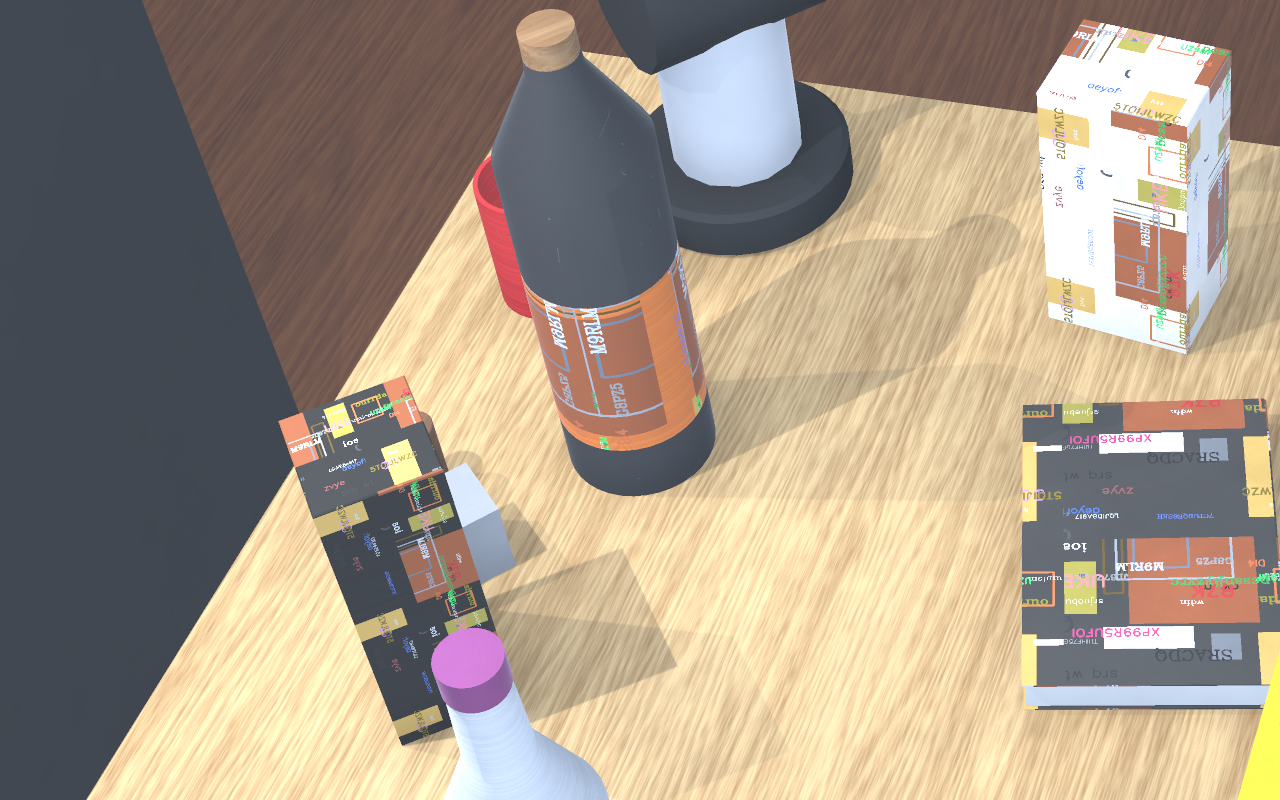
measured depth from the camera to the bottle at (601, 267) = 1.3 metres
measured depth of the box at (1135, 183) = 1.4 metres
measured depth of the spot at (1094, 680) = 1.3 metres
